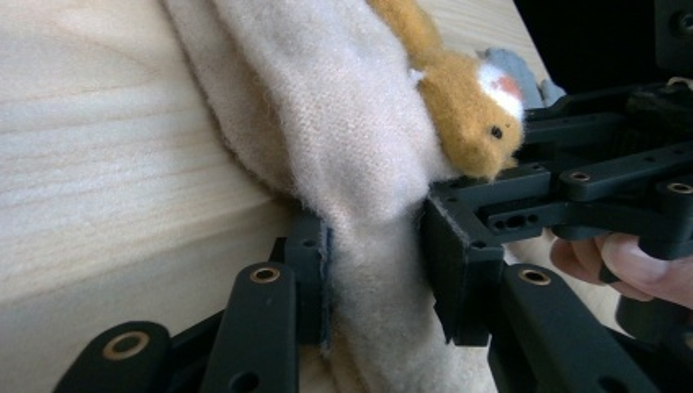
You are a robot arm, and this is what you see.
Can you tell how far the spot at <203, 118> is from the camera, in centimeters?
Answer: The depth of the spot at <203, 118> is 9.2 centimeters.
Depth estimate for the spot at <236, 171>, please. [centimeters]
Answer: Along the camera's viewing axis, the spot at <236, 171> is 9.3 centimeters out.
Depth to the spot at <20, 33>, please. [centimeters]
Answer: Seen from the camera, the spot at <20, 33> lies at a depth of 7.8 centimeters.
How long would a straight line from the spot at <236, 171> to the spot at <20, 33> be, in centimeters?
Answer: As the crow flies, the spot at <236, 171> to the spot at <20, 33> is 5.4 centimeters.
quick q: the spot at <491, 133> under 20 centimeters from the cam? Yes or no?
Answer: Yes
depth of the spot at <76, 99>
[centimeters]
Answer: From where the picture was taken, the spot at <76, 99> is about 8.1 centimeters away.
